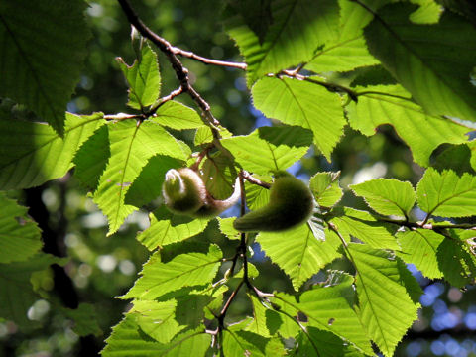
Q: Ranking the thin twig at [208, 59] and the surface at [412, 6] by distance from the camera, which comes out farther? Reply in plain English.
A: The thin twig at [208, 59] is farther.
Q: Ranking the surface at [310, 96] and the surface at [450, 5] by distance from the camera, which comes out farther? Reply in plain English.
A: The surface at [310, 96] is farther.
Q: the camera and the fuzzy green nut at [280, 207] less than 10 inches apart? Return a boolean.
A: False
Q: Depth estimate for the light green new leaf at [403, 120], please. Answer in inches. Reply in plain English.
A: 14.7 inches, roughly.
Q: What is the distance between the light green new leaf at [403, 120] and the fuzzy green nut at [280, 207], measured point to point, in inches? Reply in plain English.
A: ~3.6 inches
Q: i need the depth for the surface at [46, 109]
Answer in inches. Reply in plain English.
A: 13.0 inches.
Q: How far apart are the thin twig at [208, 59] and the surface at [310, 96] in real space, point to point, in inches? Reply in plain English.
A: Straight line: 2.5 inches.
